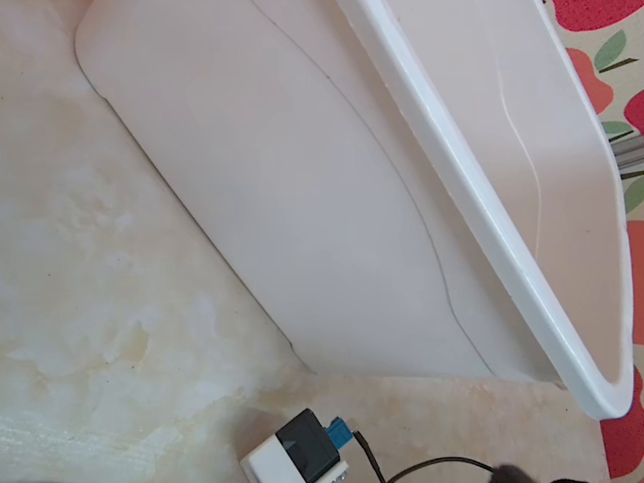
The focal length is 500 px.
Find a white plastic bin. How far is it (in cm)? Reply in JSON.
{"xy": [324, 56], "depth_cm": 20.0}
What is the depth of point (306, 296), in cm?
29.8
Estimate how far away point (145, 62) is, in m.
0.258
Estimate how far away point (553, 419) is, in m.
0.597
